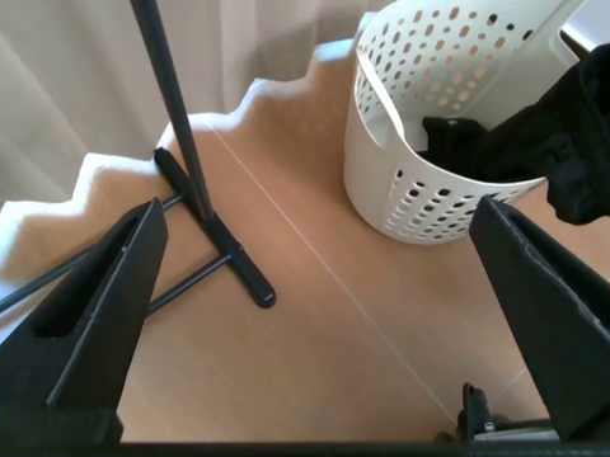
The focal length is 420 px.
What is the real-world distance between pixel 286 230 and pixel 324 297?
159 mm

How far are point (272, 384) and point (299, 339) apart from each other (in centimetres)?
9.2

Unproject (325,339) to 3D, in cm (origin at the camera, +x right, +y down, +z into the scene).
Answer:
(3.9, 20.8, 78.3)

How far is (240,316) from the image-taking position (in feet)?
2.578

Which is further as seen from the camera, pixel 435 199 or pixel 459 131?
pixel 459 131

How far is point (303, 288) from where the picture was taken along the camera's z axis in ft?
2.681

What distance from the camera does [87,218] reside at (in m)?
0.842

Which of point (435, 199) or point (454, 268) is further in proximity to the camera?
point (454, 268)

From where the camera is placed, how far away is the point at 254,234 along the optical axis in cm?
85.4

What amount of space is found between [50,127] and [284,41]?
1.585ft

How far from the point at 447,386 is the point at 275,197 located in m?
0.498

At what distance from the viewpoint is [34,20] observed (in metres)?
0.548

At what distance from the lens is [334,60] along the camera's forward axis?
106.0cm

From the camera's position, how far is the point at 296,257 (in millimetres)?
842

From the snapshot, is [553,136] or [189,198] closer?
[553,136]

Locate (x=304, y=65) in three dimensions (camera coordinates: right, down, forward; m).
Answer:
(-0.002, -0.371, 0.946)

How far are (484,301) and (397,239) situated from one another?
21.2cm

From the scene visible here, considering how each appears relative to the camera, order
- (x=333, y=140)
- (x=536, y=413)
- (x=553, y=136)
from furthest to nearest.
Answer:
(x=333, y=140) → (x=536, y=413) → (x=553, y=136)

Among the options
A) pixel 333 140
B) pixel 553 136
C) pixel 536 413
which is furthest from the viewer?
pixel 333 140

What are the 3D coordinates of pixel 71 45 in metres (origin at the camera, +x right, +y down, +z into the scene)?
(-0.341, -0.269, 0.594)

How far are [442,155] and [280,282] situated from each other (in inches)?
17.15

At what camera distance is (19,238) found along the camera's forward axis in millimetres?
815

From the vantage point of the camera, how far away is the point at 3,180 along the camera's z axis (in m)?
0.690
